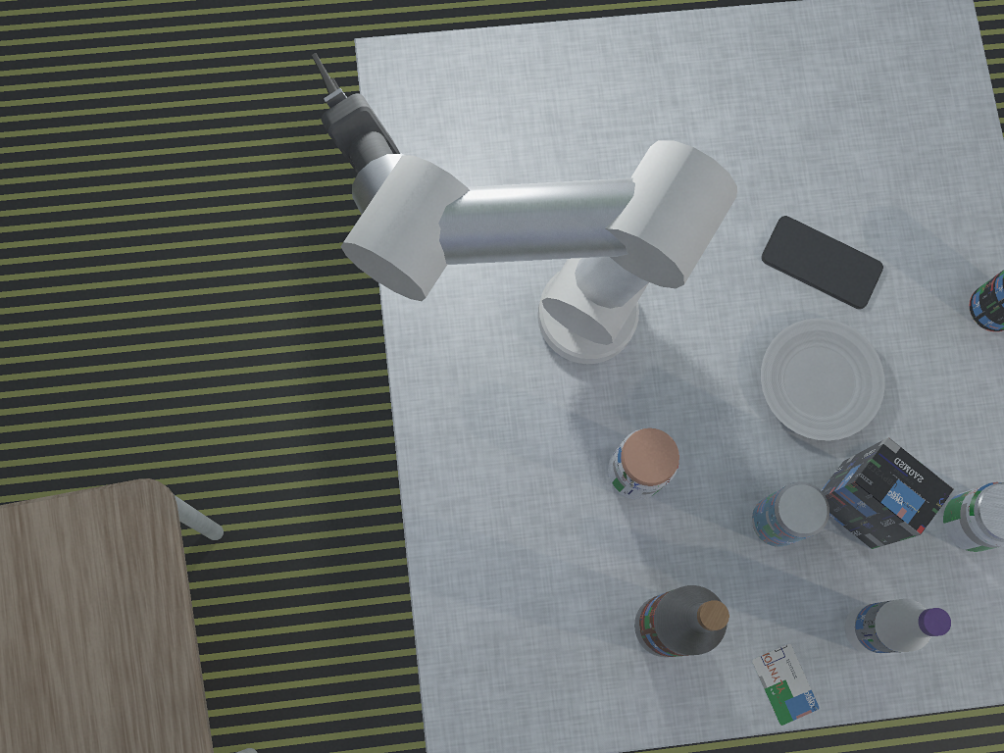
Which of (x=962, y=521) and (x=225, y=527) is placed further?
(x=225, y=527)

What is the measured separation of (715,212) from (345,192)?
125.5 centimetres

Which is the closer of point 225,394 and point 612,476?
point 612,476

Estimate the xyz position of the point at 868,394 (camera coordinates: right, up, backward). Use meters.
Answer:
(0.475, -0.024, -1.667)

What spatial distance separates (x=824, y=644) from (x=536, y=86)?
826mm

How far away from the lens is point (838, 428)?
1.65m

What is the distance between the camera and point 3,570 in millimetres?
1741

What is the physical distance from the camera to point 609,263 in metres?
1.36

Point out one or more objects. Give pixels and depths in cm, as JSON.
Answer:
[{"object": "phone", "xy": [822, 262], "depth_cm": 170.9}, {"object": "box", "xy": [884, 494], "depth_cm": 147.5}]

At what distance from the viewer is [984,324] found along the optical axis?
1.69 metres

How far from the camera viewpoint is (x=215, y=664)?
2.17m

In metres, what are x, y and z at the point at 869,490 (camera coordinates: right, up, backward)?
(0.421, -0.131, -1.475)

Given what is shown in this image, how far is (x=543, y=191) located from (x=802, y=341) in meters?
0.58

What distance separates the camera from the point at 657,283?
128.1 centimetres

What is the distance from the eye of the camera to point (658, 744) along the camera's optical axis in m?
1.57

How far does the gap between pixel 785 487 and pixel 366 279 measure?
1.04 m

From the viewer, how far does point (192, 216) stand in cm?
234.7

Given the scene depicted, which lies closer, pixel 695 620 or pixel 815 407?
pixel 695 620
